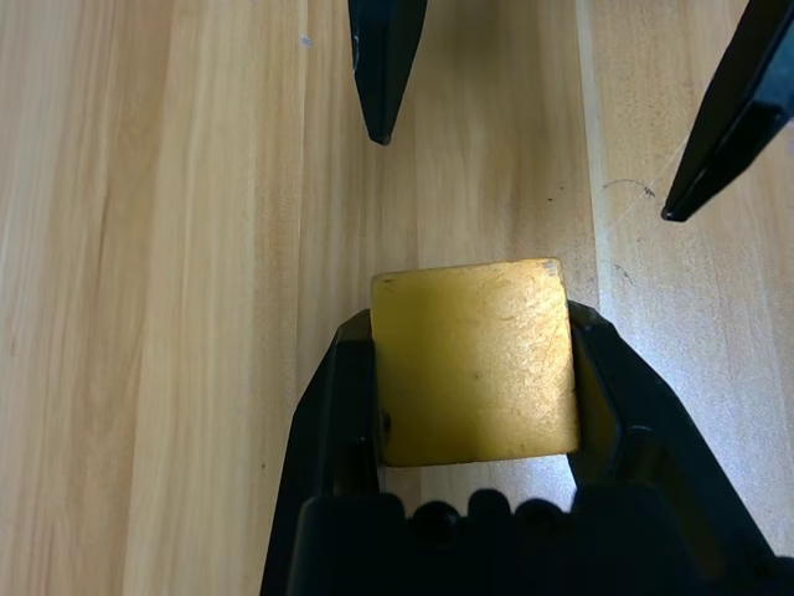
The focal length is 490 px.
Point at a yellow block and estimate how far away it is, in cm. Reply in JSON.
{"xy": [475, 360], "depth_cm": 9.9}
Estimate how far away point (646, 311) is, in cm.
21.2
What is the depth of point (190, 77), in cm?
26.2
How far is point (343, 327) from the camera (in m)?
0.112
